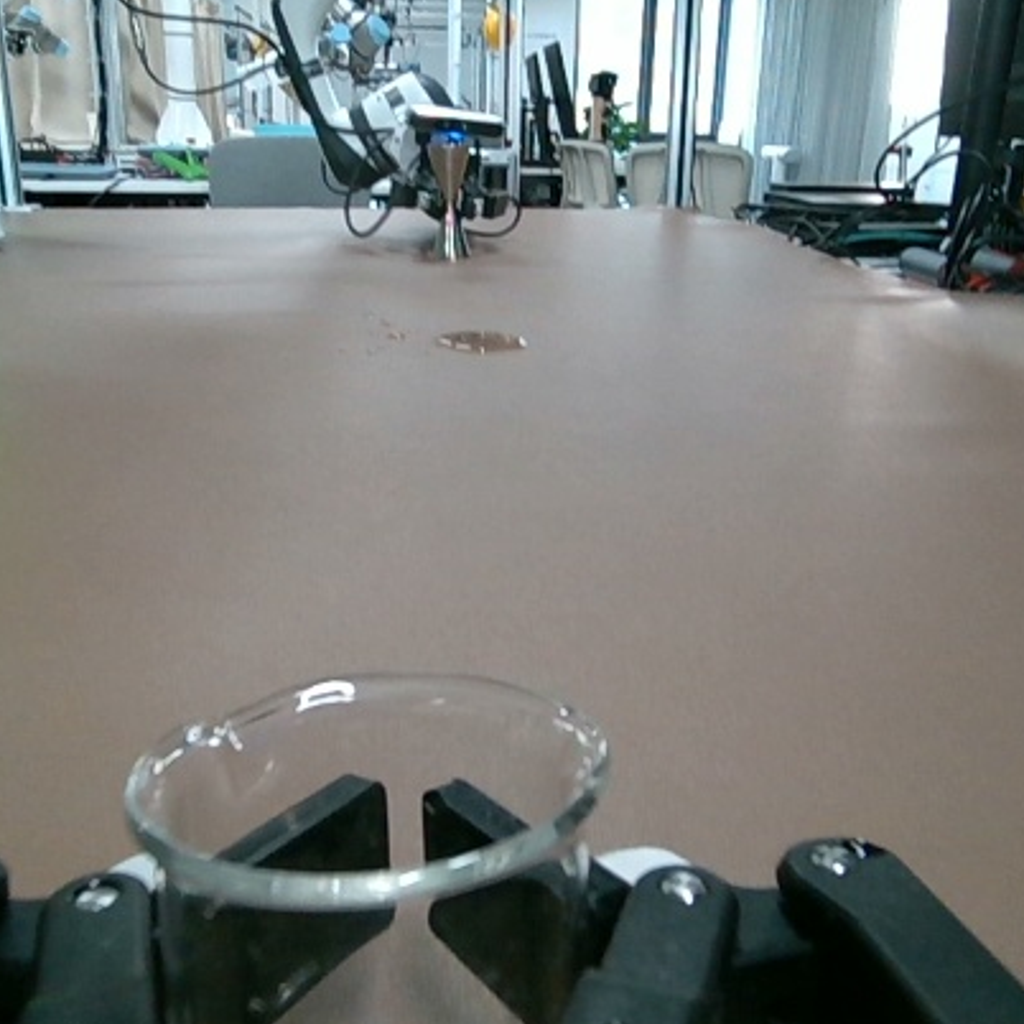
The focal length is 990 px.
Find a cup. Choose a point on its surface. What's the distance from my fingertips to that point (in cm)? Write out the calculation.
Where the fingertips would meet: at (412, 793), depth: about 16.4 cm
Cup: at (365, 839), depth: about 13.2 cm
Ahead = object depth - fingertip depth = 13.2 - 16.4 = -3.2 cm
Right of the fingertips: about -0.4 cm
Down from the fingertips: about -0.6 cm
Distance = sqrt(ahead^2 + right^2 + down^2) = sqrt((-3.2)^2 + (-0.4)^2 + (-0.6)^2) = 3.3 cm
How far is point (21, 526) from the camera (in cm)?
33.5
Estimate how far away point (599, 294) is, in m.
0.844
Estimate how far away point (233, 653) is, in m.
0.255
